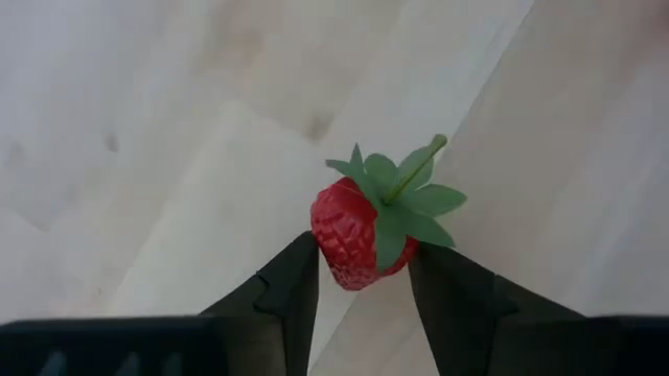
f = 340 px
Depth-wise, the spot at (137, 79) or the spot at (504, 106): which comes first?

the spot at (504, 106)

In this image, is the spot at (99, 128) over 0.4 meters away from the camera?

no

0.19 meters: is the spot at (621, 116) farther than that from the camera?

no

Work out how far the spot at (201, 110) is from the camera's viewpoint.

0.15 meters

